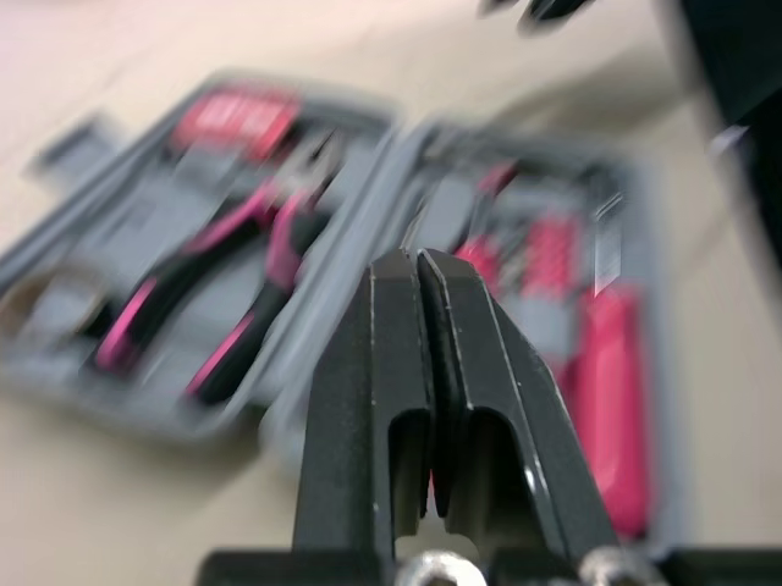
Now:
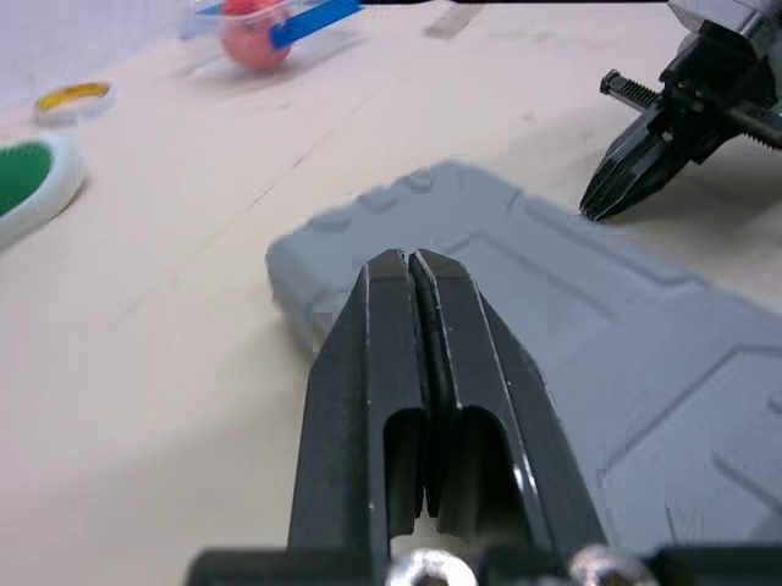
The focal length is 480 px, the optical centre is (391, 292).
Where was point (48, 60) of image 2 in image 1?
out of view
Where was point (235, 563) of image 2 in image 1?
on the gripper
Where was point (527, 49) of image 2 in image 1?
out of view
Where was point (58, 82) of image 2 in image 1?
out of view
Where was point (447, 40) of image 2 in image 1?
out of view
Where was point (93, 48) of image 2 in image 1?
out of view
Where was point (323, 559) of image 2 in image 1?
on the gripper
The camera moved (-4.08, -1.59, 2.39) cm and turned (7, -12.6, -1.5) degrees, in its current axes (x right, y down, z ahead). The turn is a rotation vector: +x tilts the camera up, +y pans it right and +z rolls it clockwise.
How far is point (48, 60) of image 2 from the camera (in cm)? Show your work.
Same point in image 1: out of view, so can't triangulate
Estimated depth ≈ 50.8 cm
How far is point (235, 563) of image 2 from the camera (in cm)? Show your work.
Same point in image 1: it moves with the camera, so can't triangulate
Estimated depth ≈ 5.0 cm
